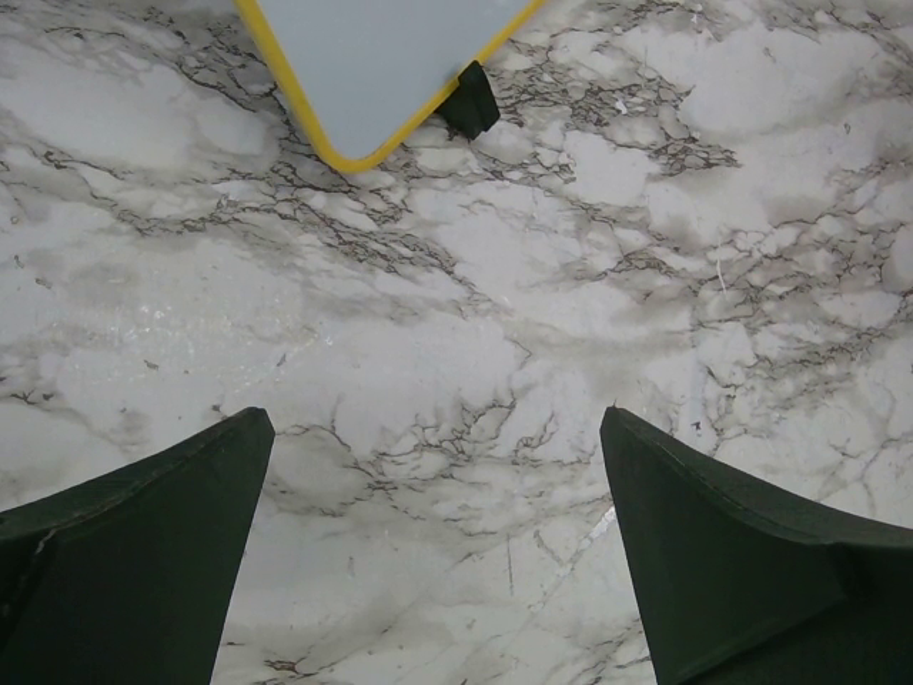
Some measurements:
Input: whats the distance to the marble from the gripper fingers
(in inches)
Output: 9.7in
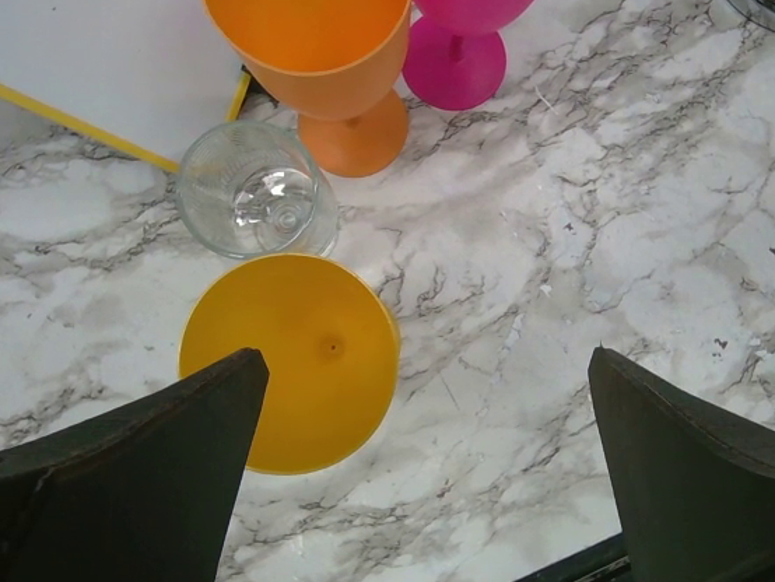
Input: whats the distance to the yellow cup at 328,339 from the gripper fingers
(in inches)
Output: 4.3in
